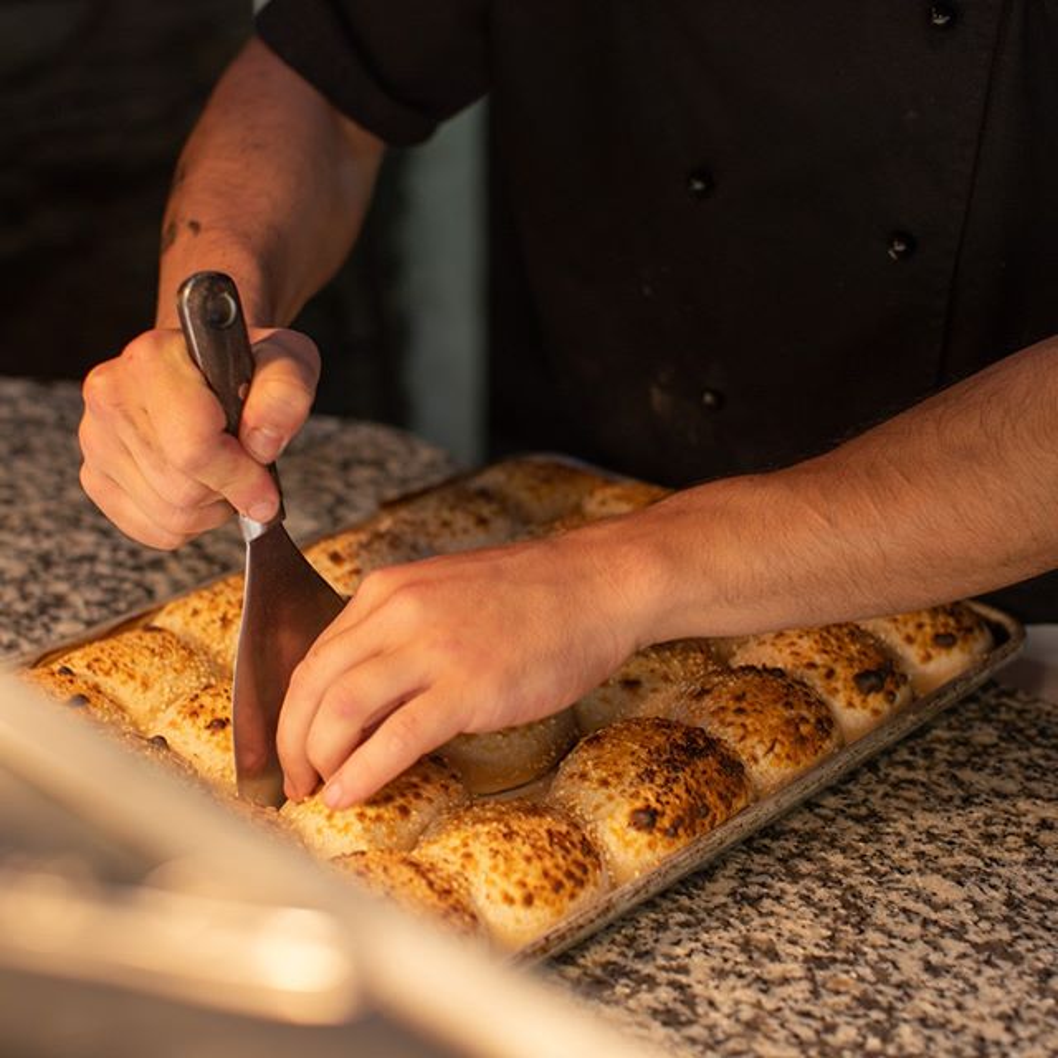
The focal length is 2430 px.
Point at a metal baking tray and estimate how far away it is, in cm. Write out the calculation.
Location: (786, 799)
Edge pixels: (518, 957), (1024, 635)
Size in pixels = √((1024 - 518)² + (957 - 635)²) = 600 px
Actual size ≈ 24.7 cm
Distance from the camera = focal length × actual size / size in pixels = 2430 × 24.7 / 600 = 100.0 cm
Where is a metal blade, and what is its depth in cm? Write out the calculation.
Location: (271, 653)
Edge pixels: (252, 799), (281, 524)
Size in pixels = √((281 - 252)² + (799 - 524)²) = 277 px
Actual size ≈ 11.5 cm
Distance from the camera = focal length × actual size / size in pixels = 2430 × 11.5 / 277 = 100.9 cm
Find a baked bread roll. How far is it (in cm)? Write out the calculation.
Location: (648, 791)
Edge pixels: (551, 802), (746, 777)
Size in pixels = √((746 - 551)² + (802 - 777)²) = 197 px
Actual size ≈ 8.1 cm
Distance from the camera = focal length × actual size / size in pixels = 2430 × 8.1 / 197 = 99.9 cm
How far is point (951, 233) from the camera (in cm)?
120.1
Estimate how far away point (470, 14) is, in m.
1.336
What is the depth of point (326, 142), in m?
1.328
